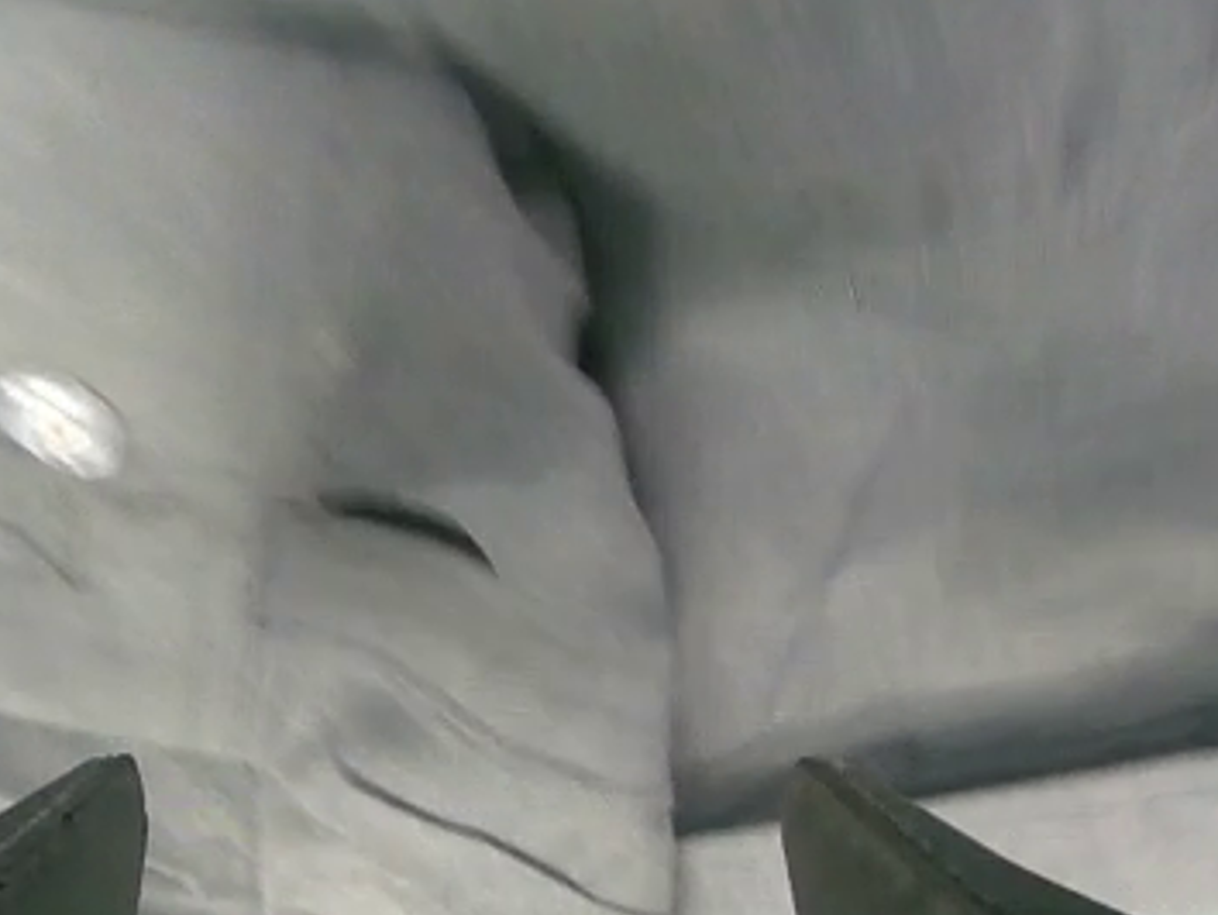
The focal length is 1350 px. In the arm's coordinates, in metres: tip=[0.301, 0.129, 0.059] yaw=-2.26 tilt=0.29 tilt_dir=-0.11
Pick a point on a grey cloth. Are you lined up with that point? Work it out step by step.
Grey cloth: pixel (1058, 166)
Spot straight below the gripper: (479, 613)
Gap right in the picture ~ 0.057 m
Gap up in the picture ~ 0.058 m
Picture right, in the arm's axes = (cos(yaw), sin(yaw)) = (cos(-2.26), sin(-2.26)) = (-0.636, -0.772)
Picture up, in the arm's axes = (-sin(yaw), cos(yaw)) = (0.772, -0.636)
Move = gap right * picture right + gap up * picture up = 0.057 * (-0.636, -0.772) + 0.058 * (0.772, -0.636) = (0.009, -0.081) m
Goal = tip + move = (0.301, 0.129) + (0.009, -0.081) = (0.310, 0.048) m
Distance to move = sqrt(0.009**2 + (-0.081)**2) = 0.081 m
Lined up (within 0.02 m)? 0.081 >= 0.02, so no
